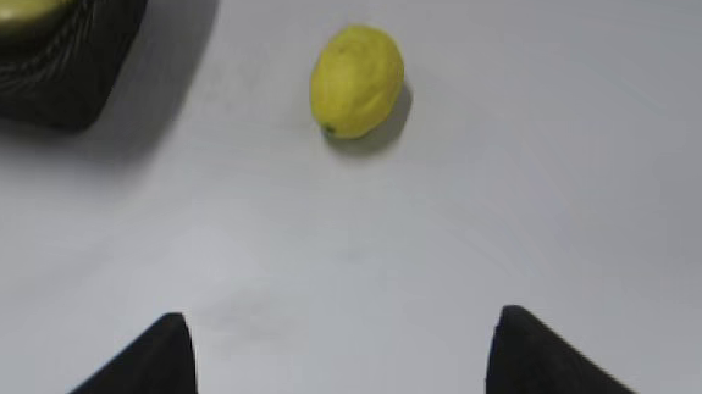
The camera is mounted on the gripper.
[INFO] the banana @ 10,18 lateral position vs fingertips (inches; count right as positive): -9
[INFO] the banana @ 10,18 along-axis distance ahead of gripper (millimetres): 352
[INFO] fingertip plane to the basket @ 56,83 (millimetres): 260
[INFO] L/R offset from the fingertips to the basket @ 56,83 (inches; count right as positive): -6
